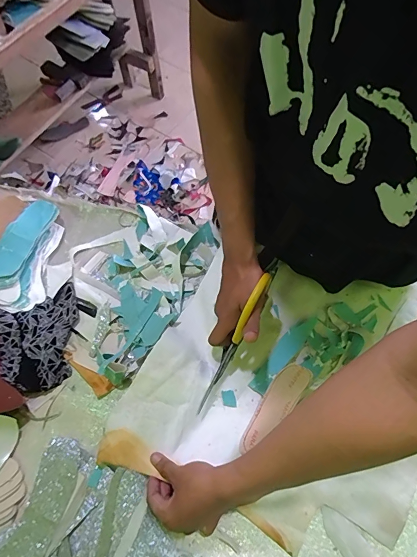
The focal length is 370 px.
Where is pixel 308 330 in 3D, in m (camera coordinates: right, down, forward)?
(0.157, 0.083, 0.563)

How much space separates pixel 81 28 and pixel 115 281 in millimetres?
1399

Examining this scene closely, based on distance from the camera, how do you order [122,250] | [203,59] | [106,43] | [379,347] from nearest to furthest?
[379,347], [203,59], [122,250], [106,43]

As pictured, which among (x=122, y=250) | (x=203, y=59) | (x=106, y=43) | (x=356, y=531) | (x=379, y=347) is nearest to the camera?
(x=379, y=347)

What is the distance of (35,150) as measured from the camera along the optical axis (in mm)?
1794

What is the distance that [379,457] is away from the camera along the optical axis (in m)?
0.27

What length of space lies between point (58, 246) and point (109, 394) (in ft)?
0.93

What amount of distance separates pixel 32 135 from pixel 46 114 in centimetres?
12.1

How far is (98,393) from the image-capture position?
1.808 ft

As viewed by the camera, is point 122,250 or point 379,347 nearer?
point 379,347

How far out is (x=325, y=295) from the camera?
23.37 inches

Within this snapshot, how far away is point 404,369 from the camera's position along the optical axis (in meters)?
0.25

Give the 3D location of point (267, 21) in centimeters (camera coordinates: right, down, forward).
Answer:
(4.6, -19.5, 29.4)

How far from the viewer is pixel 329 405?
0.30 metres

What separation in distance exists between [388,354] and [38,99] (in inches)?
70.39

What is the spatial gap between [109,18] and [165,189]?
0.71 meters

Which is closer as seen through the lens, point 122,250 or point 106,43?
point 122,250

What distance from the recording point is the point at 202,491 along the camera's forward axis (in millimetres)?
387

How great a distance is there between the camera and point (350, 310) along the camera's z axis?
585 mm

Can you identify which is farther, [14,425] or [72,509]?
[14,425]

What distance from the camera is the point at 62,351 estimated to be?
575mm

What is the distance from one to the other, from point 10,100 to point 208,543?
76.95 inches

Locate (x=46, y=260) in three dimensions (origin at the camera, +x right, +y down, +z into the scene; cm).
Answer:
(-27.8, -2.8, 65.6)
